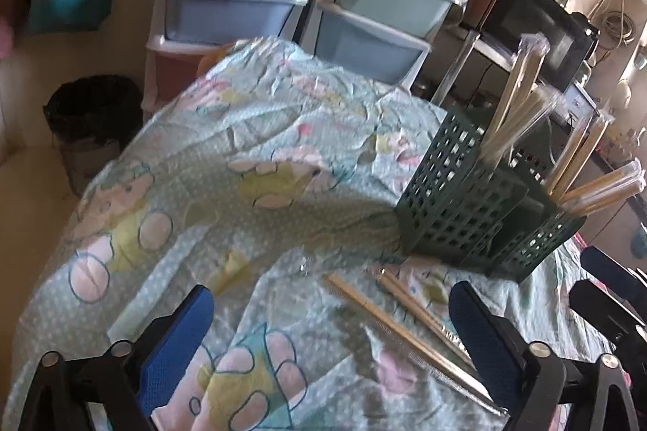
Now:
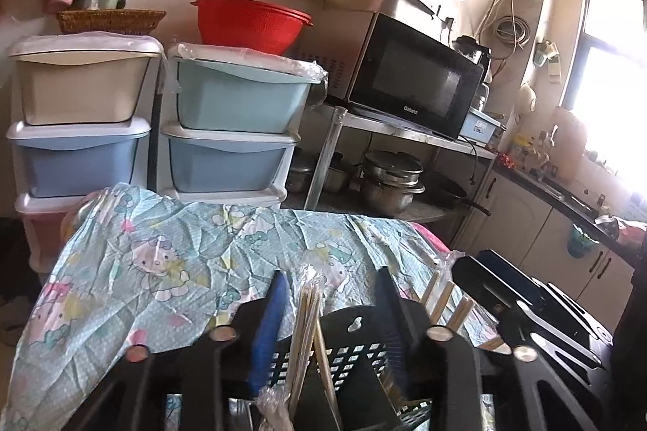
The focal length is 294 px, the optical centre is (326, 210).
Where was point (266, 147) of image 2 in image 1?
[409, 44]
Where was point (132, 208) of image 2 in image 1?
[289, 53]
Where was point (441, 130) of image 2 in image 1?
[550, 81]
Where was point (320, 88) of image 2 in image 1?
[458, 11]
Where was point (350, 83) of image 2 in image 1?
[483, 16]
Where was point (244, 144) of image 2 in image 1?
[391, 35]
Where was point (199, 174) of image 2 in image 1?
[342, 54]
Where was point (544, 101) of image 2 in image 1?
[637, 103]
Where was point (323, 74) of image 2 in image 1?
[465, 0]
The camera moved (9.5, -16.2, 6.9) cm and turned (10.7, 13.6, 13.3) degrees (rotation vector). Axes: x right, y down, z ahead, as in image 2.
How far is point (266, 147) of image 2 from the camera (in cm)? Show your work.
Match in image 1: (409, 44)
Lens distortion: too large to triangulate
Depth ≈ 64.8 cm
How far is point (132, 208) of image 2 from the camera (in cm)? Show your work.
Match in image 1: (289, 53)
Lens distortion: too large to triangulate
Depth ≈ 43.2 cm
